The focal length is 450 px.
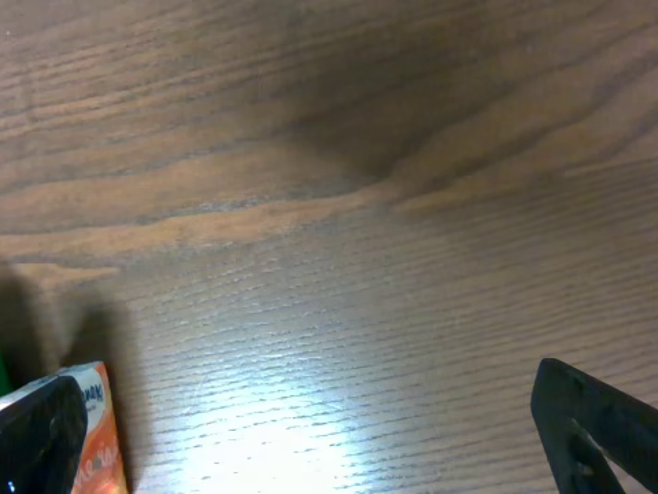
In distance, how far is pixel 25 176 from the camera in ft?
0.71

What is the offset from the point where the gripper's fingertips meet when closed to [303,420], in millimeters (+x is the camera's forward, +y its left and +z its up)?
(119, 5, -49)

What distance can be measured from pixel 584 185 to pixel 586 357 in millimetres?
78

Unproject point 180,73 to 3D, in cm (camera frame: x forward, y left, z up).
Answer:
(21.3, 7.3, 8.5)

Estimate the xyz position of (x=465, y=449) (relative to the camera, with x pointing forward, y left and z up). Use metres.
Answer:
(0.213, -0.063, -0.095)

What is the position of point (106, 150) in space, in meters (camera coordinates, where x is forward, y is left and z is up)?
(0.214, 0.112, 0.048)

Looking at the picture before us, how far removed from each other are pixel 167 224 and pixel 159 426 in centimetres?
10.1

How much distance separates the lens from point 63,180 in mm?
215

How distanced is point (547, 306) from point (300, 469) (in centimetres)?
13.9

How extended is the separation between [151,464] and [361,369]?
0.12 metres

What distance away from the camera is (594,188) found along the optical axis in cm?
21.0

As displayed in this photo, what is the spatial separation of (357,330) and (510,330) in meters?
0.07

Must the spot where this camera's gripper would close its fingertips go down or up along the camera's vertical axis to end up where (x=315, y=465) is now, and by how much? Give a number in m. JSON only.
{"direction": "down", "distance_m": 0.071}

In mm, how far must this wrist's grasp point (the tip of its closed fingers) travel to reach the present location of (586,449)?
55

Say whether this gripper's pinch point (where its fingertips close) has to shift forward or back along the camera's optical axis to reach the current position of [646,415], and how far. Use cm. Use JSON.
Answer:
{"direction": "back", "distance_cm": 2.3}

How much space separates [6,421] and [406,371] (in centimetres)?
17.1

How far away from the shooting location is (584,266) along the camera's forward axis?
210mm

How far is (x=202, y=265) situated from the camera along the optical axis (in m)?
0.21

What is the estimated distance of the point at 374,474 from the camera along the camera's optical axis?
0.21 metres

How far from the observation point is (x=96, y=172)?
0.704 ft

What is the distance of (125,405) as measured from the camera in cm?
21.6

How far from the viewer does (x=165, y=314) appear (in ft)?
0.70
